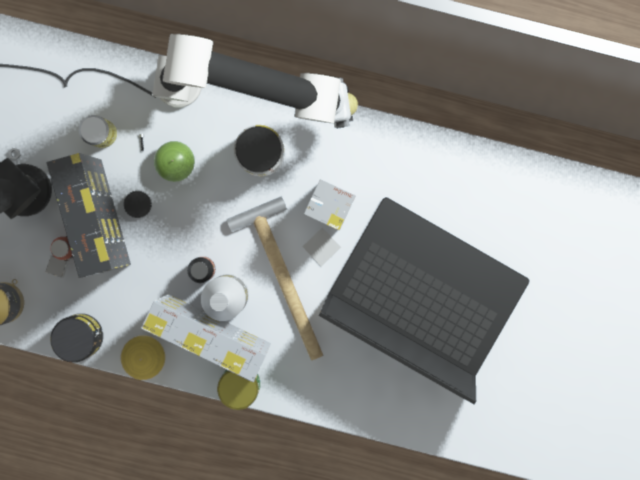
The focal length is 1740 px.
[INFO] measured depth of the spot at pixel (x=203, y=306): 3.00 meters
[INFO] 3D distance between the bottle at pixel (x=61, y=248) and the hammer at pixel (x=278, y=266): 0.39 meters
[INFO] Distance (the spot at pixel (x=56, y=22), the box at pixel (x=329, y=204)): 1.36 meters
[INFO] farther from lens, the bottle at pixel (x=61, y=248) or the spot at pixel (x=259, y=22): the spot at pixel (x=259, y=22)
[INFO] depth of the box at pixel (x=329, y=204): 2.99 meters
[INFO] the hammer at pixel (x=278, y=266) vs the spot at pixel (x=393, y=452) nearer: the hammer at pixel (x=278, y=266)
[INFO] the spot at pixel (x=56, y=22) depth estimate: 4.10 meters
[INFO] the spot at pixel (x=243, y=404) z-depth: 3.08 meters
